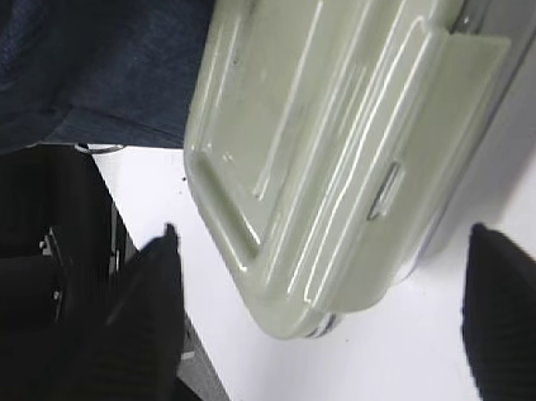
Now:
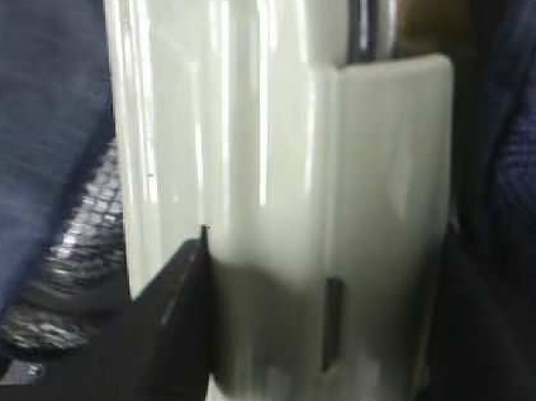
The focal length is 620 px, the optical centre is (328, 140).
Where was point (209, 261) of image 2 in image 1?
on the gripper
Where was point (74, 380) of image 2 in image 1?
on the gripper
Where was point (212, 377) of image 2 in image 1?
on the gripper
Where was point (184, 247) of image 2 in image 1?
on the gripper
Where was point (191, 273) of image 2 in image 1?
on the gripper
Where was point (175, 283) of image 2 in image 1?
on the gripper
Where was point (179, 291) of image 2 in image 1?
on the gripper
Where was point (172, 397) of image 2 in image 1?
on the gripper
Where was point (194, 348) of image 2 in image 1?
on the gripper
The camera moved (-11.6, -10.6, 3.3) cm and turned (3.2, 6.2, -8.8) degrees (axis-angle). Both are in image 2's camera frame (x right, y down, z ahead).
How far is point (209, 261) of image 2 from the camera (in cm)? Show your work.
Match in image 1: it moves with the camera, so can't triangulate
Estimated depth ≈ 10.5 cm
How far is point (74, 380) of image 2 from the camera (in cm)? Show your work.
Match in image 1: it moves with the camera, so can't triangulate
Estimated depth ≈ 7.2 cm
